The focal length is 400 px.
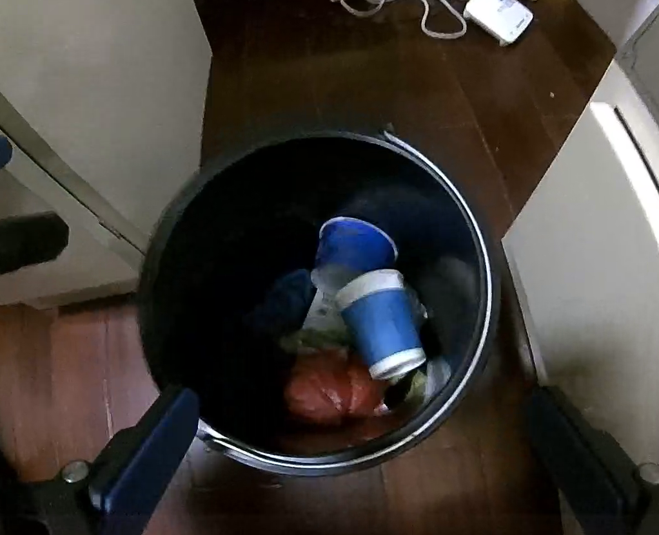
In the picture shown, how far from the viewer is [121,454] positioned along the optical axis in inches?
2.92

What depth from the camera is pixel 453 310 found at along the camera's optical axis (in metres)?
0.31

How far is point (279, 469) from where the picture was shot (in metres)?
0.20

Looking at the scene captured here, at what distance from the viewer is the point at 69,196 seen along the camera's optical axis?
278 millimetres

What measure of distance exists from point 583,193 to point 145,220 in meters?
0.41

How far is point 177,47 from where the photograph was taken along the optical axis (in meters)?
0.51

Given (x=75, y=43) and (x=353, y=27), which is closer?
(x=75, y=43)

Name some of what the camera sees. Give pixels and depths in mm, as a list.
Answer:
- white router [497,13]: 601 mm
- red bag [333,390]: 343 mm
- black round trash bin [478,242]: 237 mm

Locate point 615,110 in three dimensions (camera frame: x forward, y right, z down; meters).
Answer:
(0.203, 0.194, -0.111)

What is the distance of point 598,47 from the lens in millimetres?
542

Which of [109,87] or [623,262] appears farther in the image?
[109,87]

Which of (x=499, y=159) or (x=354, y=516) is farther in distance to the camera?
(x=499, y=159)

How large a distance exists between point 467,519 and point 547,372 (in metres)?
0.20

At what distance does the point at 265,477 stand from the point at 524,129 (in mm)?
630

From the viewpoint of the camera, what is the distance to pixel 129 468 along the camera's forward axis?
0.07 metres

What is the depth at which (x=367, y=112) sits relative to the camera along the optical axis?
587 millimetres

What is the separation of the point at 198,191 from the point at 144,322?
10.2 centimetres

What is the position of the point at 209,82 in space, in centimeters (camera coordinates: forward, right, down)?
(65.4, -22.9, -34.4)
